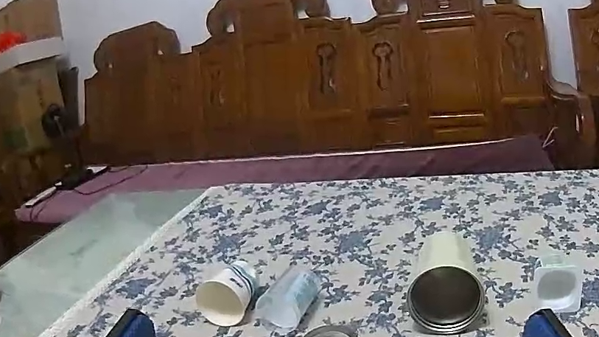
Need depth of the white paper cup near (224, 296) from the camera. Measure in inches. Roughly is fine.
It's about 23 in away.
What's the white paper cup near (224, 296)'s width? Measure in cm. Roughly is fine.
Somewhere near 6 cm.
